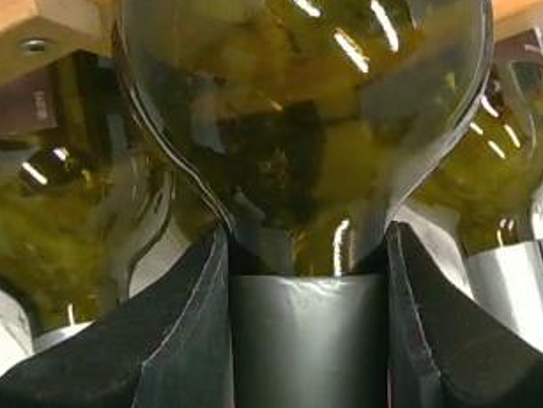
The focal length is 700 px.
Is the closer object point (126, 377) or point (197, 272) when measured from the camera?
point (126, 377)

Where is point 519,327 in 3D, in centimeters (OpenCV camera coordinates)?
(8.8, 4.4, 24.2)

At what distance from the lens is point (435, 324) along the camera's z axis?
9.0 centimetres

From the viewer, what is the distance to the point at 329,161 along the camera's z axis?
112mm

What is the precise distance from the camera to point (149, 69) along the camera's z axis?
115mm

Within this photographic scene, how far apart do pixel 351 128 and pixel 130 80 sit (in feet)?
0.133

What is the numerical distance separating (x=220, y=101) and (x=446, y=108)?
3.8 centimetres

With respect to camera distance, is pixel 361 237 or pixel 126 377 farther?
pixel 361 237

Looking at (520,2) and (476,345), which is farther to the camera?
(520,2)

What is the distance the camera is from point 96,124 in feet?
0.657

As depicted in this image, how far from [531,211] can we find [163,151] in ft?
0.568

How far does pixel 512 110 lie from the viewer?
24.2cm

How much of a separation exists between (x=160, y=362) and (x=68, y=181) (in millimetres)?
125

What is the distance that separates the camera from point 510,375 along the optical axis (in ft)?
0.233

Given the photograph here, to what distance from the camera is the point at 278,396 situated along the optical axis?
114 millimetres

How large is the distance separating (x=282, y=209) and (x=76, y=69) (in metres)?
0.104

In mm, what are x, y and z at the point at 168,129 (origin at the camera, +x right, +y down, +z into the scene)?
(-17, -13, 118)

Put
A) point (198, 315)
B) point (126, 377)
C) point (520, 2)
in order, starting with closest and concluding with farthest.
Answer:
point (126, 377) < point (198, 315) < point (520, 2)

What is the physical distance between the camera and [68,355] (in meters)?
0.084

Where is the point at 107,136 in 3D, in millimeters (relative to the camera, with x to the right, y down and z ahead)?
(-46, -19, 203)

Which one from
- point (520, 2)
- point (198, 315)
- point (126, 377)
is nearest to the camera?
point (126, 377)

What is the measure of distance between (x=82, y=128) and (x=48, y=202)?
22mm

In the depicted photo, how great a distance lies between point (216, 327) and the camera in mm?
114
